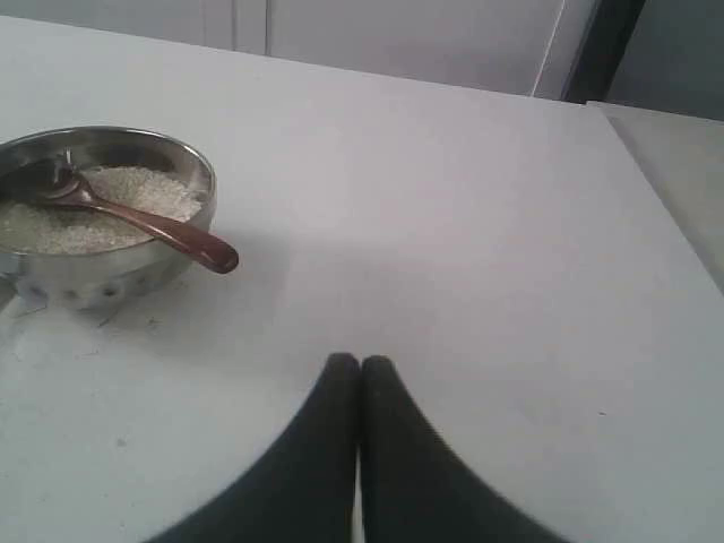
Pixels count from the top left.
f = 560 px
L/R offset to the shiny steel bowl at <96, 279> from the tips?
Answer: 14.2 centimetres left
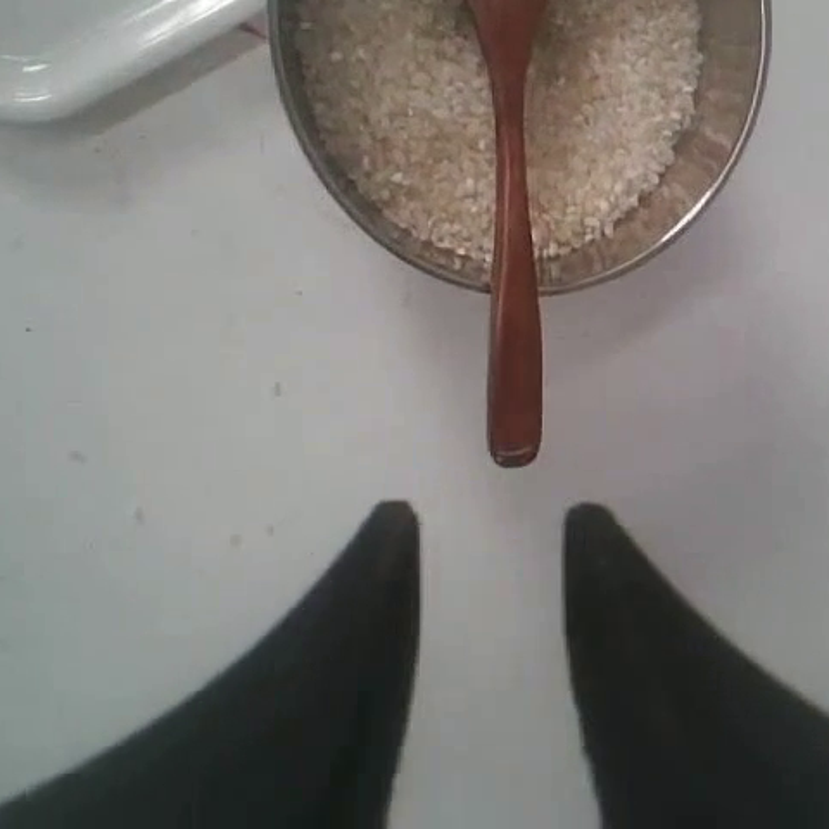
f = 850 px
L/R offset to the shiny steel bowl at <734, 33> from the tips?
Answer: 7.5 centimetres right
